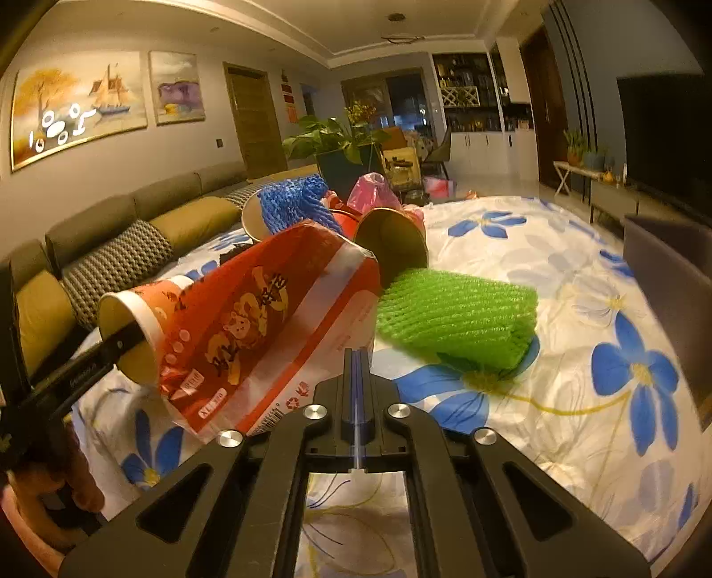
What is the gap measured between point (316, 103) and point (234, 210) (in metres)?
3.973

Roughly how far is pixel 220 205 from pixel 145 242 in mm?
630

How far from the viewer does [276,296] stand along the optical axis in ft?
0.434

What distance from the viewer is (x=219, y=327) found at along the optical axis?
125mm

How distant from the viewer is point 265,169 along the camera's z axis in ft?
9.859

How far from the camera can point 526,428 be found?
98 millimetres

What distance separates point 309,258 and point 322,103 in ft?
18.138

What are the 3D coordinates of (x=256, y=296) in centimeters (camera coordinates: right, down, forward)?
(-5.0, 0.3, 13.1)

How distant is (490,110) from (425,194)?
4130mm

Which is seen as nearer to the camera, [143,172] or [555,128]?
[143,172]

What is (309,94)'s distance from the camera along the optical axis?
13.437ft

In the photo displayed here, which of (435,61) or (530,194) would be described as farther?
(435,61)

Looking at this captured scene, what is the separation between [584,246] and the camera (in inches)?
8.18

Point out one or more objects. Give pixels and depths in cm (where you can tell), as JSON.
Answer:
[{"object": "pink bag", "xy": [374, 191], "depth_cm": 36.6}, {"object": "grey bin", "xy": [668, 276]}, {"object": "green foam net", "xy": [459, 316]}, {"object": "red snack bag", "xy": [249, 329], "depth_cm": 12.8}]

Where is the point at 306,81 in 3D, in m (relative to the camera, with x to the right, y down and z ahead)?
(-0.872, -3.691, 3.758)

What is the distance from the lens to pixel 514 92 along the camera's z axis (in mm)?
2855

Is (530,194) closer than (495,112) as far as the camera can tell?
Yes

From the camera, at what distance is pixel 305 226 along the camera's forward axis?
140 millimetres
